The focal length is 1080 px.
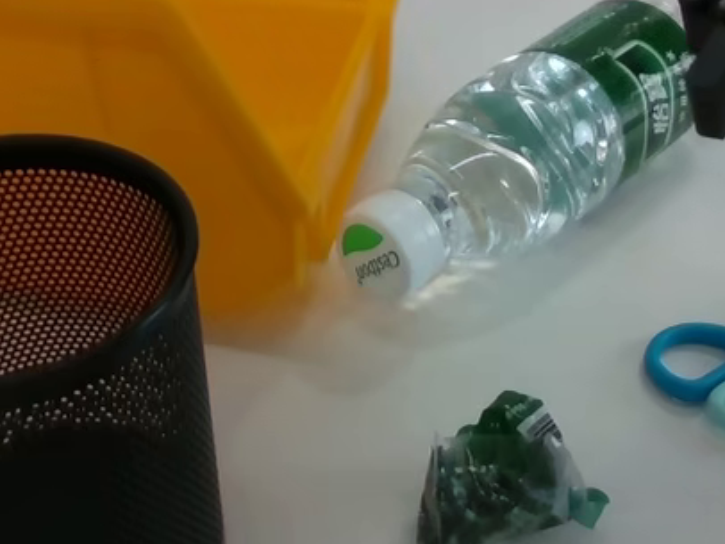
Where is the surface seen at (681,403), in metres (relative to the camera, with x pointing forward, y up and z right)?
(0.329, -0.040, 0.095)

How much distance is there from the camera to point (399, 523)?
11.49 inches

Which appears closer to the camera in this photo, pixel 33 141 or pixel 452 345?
pixel 33 141

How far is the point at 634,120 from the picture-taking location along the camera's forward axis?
37.8cm

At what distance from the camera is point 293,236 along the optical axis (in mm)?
311

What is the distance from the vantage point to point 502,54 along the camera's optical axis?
0.501 m

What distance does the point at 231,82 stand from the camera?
0.286 meters

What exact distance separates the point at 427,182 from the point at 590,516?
11.6 cm

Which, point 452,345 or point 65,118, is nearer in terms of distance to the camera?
point 65,118

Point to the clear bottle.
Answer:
[543,147]

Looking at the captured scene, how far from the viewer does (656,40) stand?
392 mm

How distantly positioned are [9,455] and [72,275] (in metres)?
0.070

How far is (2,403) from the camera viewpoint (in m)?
0.190

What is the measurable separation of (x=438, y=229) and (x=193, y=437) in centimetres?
12.2

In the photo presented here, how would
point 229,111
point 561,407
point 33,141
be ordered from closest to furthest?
point 33,141, point 229,111, point 561,407

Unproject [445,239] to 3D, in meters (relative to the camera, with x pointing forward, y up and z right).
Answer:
(0.337, 0.010, 0.026)

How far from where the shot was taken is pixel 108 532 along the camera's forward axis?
22.9cm

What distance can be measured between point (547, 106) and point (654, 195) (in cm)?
7.8
